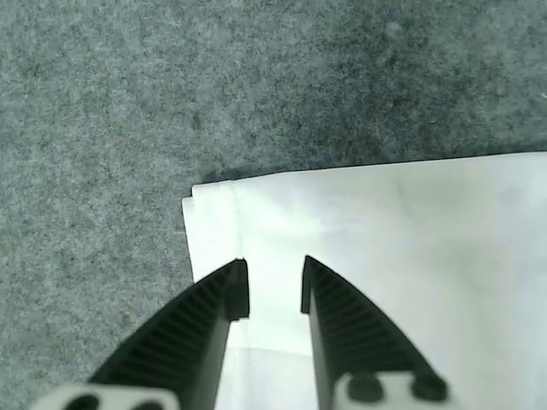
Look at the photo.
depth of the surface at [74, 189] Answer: 7.7in or so.
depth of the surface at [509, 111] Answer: 7.1in or so.
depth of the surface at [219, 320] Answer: 4.2in or so.
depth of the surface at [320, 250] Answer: 7.5in or so.
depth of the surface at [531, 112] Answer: 7.1in or so.
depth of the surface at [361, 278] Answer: 7.6in or so.
